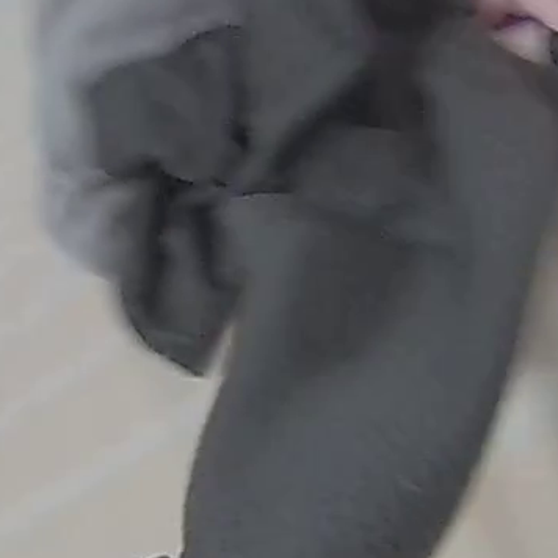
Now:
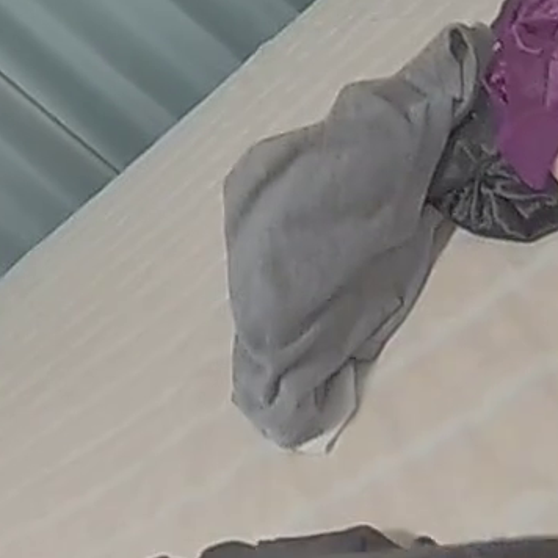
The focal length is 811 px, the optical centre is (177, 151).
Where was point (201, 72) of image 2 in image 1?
out of view
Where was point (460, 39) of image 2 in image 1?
out of view
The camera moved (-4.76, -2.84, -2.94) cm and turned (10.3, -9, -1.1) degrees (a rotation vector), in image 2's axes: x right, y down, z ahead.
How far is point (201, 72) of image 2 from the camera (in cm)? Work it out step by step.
Match in image 1: out of view, so can't triangulate
Estimated depth ≈ 179.8 cm
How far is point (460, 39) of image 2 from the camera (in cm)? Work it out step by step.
Match in image 1: out of view, so can't triangulate
Estimated depth ≈ 54.2 cm
